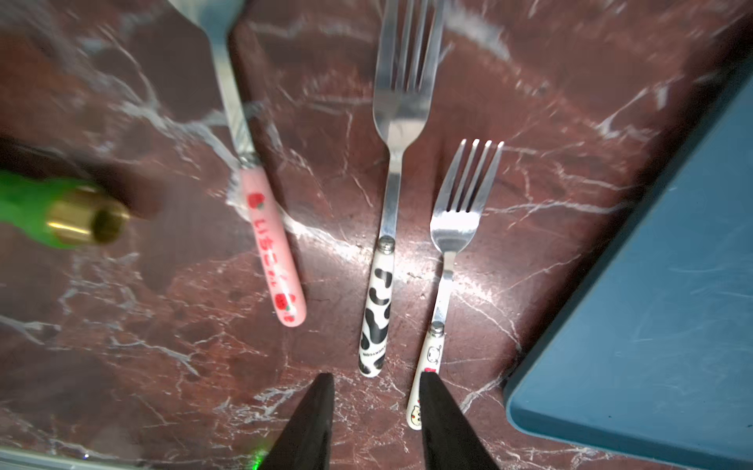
To get my fingers lined up with the white-handled fork at (448, 260), which way and how far do I move sideways, in meters? Answer in a sentence.
The side-to-side move that centers the gripper on the white-handled fork at (448, 260) is 0.037 meters to the right.

To get my fingers lined up with the cow-patterned fork at (391, 195), which way and how far do I move sideways, in meters? Answer in a sentence.
The side-to-side move that centers the gripper on the cow-patterned fork at (391, 195) is 0.007 meters to the right.

To get my fingers lined up with the pink-handled spoon at (271, 252), which way and how far do I move sideways, in meters? Answer in a sentence.
The side-to-side move that centers the gripper on the pink-handled spoon at (271, 252) is 0.049 meters to the left.

Tell me how much farther the gripper must advance to line up with the pink-handled spoon at (271, 252). Measure in meters. Answer in a sentence.
Along where the gripper points, the separation between its tips and the pink-handled spoon at (271, 252) is 0.043 meters.

Is the cow-patterned fork at (391, 195) beyond where the jaws end up after a 0.11 meters advance along their pointing direction? Reply YES or NO.
NO

